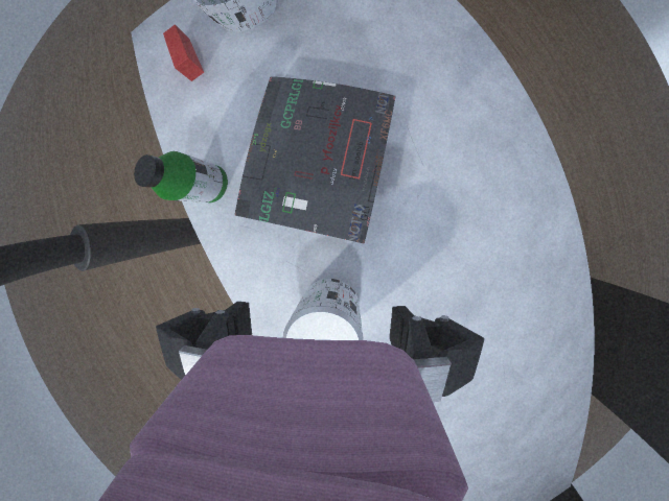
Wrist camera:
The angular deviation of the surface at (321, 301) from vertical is 0°.
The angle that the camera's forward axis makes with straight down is 8°.
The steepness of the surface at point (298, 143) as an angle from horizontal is 0°.
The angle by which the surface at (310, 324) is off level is 0°.
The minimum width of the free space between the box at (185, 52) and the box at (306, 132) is 5.2 in.
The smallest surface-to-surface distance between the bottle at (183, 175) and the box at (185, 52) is 5.9 in.
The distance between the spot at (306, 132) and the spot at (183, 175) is 5.6 in.
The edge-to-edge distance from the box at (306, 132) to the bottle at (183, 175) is 1.4 in.
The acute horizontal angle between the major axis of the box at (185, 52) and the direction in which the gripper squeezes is 61°.
